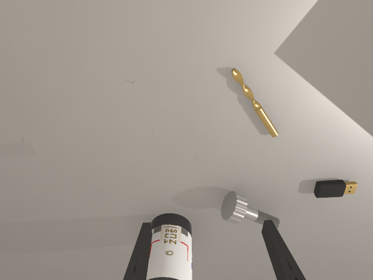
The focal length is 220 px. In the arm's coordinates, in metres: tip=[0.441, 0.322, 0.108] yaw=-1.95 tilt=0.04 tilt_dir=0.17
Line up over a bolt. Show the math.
Bolt: pixel (239, 209)
Where the gripper would land: (200, 148)
Offset right in the image ≈ 0.035 m
Offset up in the image ≈ -0.050 m
Image right, in the arm's axes = (cos(yaw), sin(yaw)) = (cos(-1.95), sin(-1.95)) = (-0.370, -0.929)
Image up, in the arm's axes = (-sin(yaw), cos(yaw)) = (0.929, -0.370)
Move = offset right × image right + offset up × image up = 0.035 × (-0.370, -0.929) + (-0.050) × (0.929, -0.370) = (-0.059, -0.014) m
Target = tip + move = (0.441, 0.322) + (-0.059, -0.014) = (0.382, 0.308) m
Distance to move = √((-0.059)² + (-0.014)²) = 0.061 m
Lined up to begin with (within 0.02 m)? 0.061 ≥ 0.02, so no
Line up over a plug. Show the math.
Plug: pixel (334, 188)
Where the gripper would land: (200, 148)
Offset right in the image ≈ 0.126 m
Offset up in the image ≈ -0.040 m
Image right, in the arm's axes = (cos(yaw), sin(yaw)) = (cos(-1.95), sin(-1.95)) = (-0.370, -0.929)
Image up, in the arm's axes = (-sin(yaw), cos(yaw)) = (0.929, -0.370)
Move = offset right × image right + offset up × image up = 0.126 × (-0.370, -0.929) + (-0.040) × (0.929, -0.370) = (-0.084, -0.102) m
Target = tip + move = (0.441, 0.322) + (-0.084, -0.102) = (0.357, 0.220) m
Distance to move = √((-0.084)² + (-0.102)²) = 0.132 m
Lined up to begin with (within 0.02 m)? 0.132 ≥ 0.02, so no
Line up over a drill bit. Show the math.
Drill bit: pixel (255, 104)
Where the gripper would land: (200, 148)
Offset right in the image ≈ 0.043 m
Offset up in the image ≈ 0.044 m
Image right, in the arm's axes = (cos(yaw), sin(yaw)) = (cos(-1.95), sin(-1.95)) = (-0.370, -0.929)
Image up, in the arm's axes = (-sin(yaw), cos(yaw)) = (0.929, -0.370)
Move = offset right × image right + offset up × image up = 0.043 × (-0.370, -0.929) + 0.044 × (0.929, -0.370) = (0.025, -0.056) m
Target = tip + move = (0.441, 0.322) + (0.025, -0.056) = (0.466, 0.266) m
Distance to move = √(0.025² + (-0.056)²) = 0.061 m
Lined up to begin with (within 0.02 m)? 0.061 ≥ 0.02, so no
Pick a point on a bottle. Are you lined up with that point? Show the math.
Bottle: pixel (170, 248)
Where the gripper would land: (200, 148)
Offset right in the image ≈ -0.029 m
Offset up in the image ≈ -0.081 m
Image right, in the arm's axes = (cos(yaw), sin(yaw)) = (cos(-1.95), sin(-1.95)) = (-0.370, -0.929)
Image up, in the arm's axes = (-sin(yaw), cos(yaw)) = (0.929, -0.370)
Move = offset right × image right + offset up × image up = -0.029 × (-0.370, -0.929) + (-0.081) × (0.929, -0.370) = (-0.065, 0.057) m
Target = tip + move = (0.441, 0.322) + (-0.065, 0.057) = (0.376, 0.379) m
Distance to move = √((-0.065)² + 0.057²) = 0.086 m
Lined up (within 0.02 m)? 0.086 ≥ 0.02, so no
